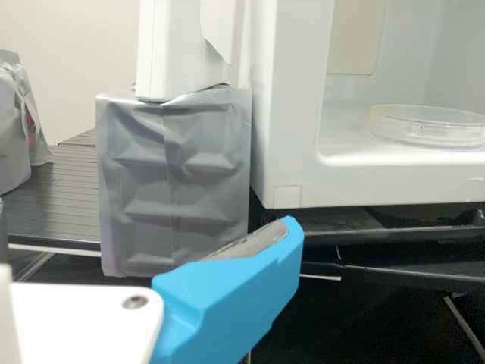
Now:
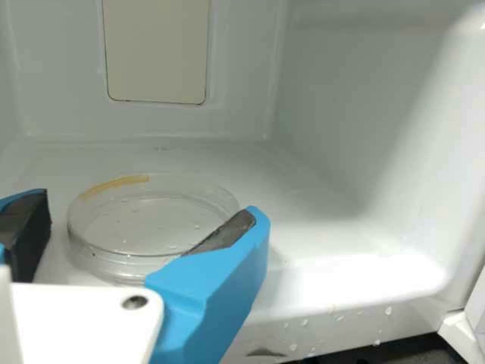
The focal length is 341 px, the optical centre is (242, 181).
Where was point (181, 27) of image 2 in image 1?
[367, 19]
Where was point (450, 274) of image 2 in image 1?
out of view
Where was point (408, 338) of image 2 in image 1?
out of view
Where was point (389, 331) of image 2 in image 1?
out of view
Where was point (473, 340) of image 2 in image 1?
out of view
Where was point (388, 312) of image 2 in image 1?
out of view
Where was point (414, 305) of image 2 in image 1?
out of view
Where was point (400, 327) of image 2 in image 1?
out of view
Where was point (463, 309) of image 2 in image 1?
out of view
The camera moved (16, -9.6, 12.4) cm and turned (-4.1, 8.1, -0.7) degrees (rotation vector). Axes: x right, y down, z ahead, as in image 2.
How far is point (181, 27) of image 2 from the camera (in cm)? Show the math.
Same point in image 1: (367, 19)
Lens distortion: small
With the camera's turn undone = (367, 19) rotated by (4.1, -8.1, 0.7) degrees = (320, -3)
Parallax in x = 320 - 181 = 139 px
Pixels from centre = 320 - 242 = 78 px
Depth = (focal length * move right - pixels from centre * move ahead) / parallax = (341 * 16 - 78 * 12.4) / 139 = (5456 - 967.2) / 139 = 4488.8 / 139 = 32.3 cm
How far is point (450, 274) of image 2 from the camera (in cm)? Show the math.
Same point in image 1: out of view, so can't triangulate
Depth: about 18.2 cm
